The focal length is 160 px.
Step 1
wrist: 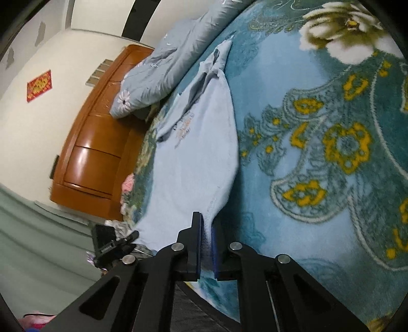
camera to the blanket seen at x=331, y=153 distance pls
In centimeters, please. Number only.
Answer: 7.8
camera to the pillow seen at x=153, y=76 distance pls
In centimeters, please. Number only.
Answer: 75.4
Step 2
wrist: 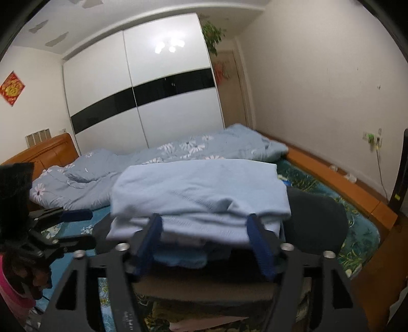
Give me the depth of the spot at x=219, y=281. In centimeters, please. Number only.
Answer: 15.0
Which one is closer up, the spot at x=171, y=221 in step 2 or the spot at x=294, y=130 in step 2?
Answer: spot at x=171, y=221 in step 2
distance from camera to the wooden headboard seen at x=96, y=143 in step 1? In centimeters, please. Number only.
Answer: 88.9
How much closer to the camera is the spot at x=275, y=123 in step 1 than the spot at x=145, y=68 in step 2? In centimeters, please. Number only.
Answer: 137.7
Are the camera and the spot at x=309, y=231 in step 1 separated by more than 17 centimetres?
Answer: no
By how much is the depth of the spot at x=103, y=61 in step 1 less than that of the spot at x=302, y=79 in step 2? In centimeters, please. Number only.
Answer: 26.1
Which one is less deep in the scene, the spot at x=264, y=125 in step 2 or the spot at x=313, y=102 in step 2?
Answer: spot at x=313, y=102 in step 2
